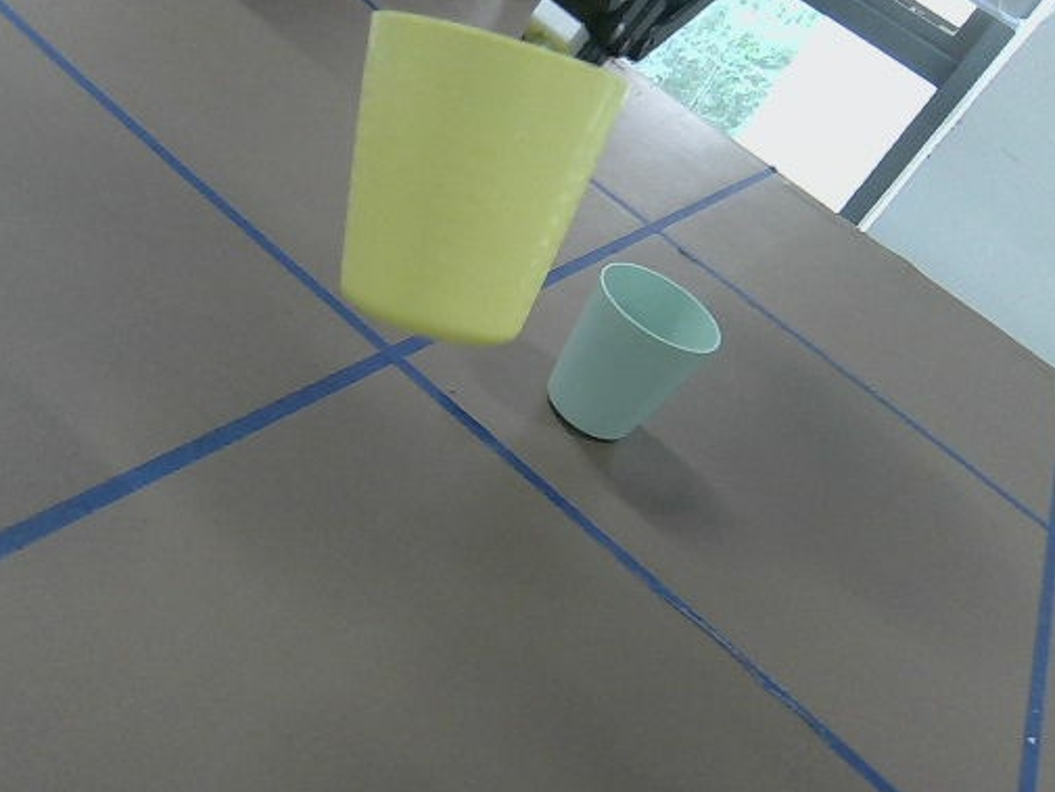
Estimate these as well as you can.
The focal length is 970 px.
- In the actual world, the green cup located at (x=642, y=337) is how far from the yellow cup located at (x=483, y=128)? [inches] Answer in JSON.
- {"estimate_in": 11.3}
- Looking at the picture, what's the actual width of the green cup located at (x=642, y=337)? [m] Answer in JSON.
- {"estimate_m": 0.064}
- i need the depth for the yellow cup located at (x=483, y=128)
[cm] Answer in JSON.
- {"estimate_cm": 24.9}
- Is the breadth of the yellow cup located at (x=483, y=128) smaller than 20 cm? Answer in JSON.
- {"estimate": true}
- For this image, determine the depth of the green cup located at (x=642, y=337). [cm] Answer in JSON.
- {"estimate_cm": 51.5}
